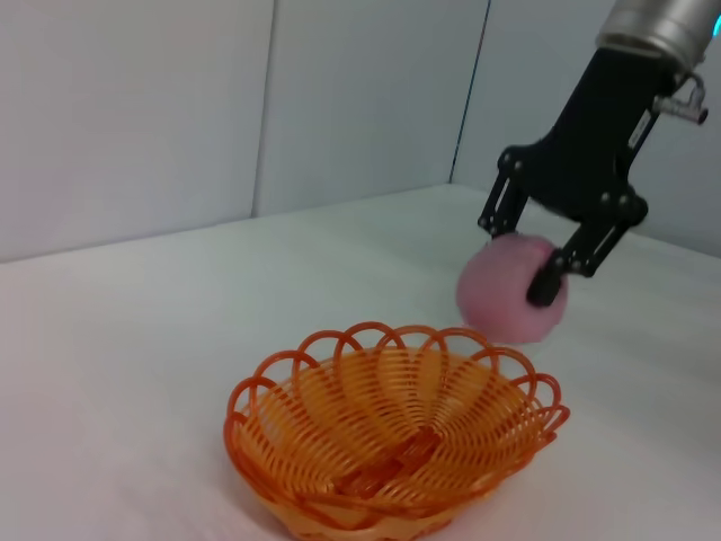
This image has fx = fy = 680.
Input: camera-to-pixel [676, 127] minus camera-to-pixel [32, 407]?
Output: 45.8 cm
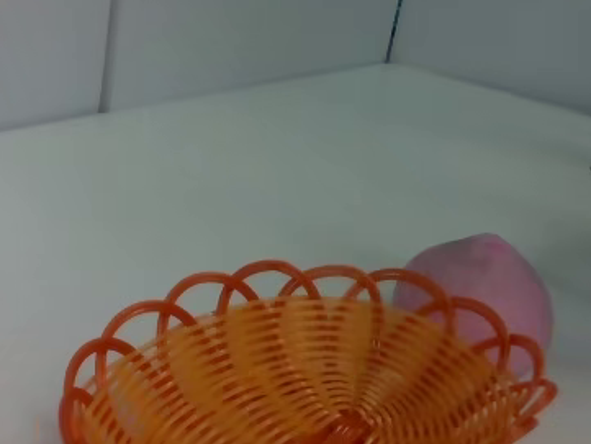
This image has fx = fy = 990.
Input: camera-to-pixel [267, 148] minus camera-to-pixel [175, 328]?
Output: 30.5 cm
